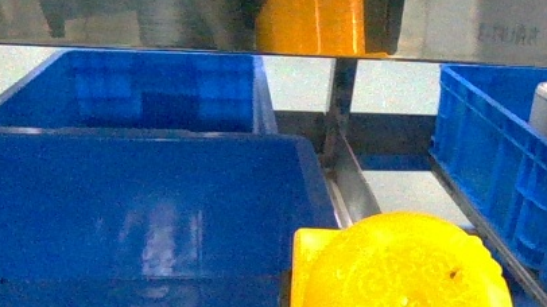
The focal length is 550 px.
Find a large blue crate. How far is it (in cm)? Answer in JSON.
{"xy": [146, 89], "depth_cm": 93.3}
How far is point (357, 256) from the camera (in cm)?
7.3
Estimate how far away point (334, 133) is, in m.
0.97
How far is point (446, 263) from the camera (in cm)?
7.2
